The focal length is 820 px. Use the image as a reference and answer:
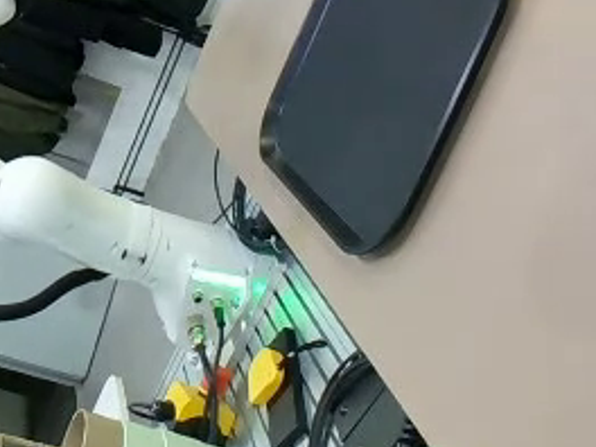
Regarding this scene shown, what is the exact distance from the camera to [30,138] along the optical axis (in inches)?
160.72

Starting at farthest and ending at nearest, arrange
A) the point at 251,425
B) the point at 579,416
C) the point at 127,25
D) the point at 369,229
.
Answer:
the point at 127,25 > the point at 251,425 > the point at 369,229 > the point at 579,416

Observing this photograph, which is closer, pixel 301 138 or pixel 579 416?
pixel 579 416

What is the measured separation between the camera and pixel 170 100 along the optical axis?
14.837ft

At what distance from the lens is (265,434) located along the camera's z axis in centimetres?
99.0

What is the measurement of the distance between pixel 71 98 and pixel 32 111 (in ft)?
0.74

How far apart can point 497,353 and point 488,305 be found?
3.3cm

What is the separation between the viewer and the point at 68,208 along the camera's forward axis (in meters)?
1.03

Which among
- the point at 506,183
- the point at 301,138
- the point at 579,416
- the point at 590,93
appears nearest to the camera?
the point at 579,416

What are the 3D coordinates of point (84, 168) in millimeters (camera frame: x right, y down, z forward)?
(-1205, -319, 4533)

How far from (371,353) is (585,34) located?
265 mm

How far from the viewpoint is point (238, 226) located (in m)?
1.14

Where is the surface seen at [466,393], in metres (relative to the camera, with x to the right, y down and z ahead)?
(0.102, 0.100, 0.477)

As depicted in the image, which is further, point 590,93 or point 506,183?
point 506,183

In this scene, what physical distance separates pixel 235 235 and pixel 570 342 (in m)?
0.77

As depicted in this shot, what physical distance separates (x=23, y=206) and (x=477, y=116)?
0.66m

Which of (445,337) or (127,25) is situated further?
(127,25)

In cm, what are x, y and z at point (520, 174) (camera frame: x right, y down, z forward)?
(13.9, -3.0, 49.7)

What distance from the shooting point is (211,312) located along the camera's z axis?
1.11m

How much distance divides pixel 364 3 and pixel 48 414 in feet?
15.43

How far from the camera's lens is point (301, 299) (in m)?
1.02

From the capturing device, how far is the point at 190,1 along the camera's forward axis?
417.3cm

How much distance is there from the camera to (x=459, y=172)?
1.818 ft
